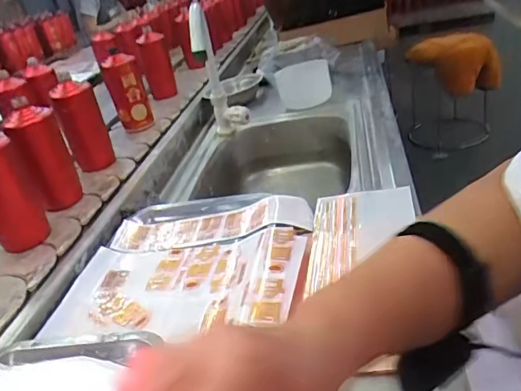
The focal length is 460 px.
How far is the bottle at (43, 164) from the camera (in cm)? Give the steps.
Endpoints: (20, 106), (62, 210)
True size ≈ 19.2 cm
Size in the image = √((62 − 20)² + (210 − 106)²) = 112 px
Depth = focal length × true size ÷ size in the image = 460 × 19.2 ÷ 112 = 78.9 cm
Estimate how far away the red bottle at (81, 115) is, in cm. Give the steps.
Endpoints: (62, 71), (99, 171)
True size ≈ 21.0 cm
Size in the image = √((99 − 62)² + (171 − 71)²) = 107 px
Depth = focal length × true size ÷ size in the image = 460 × 21.0 ÷ 107 = 90.3 cm
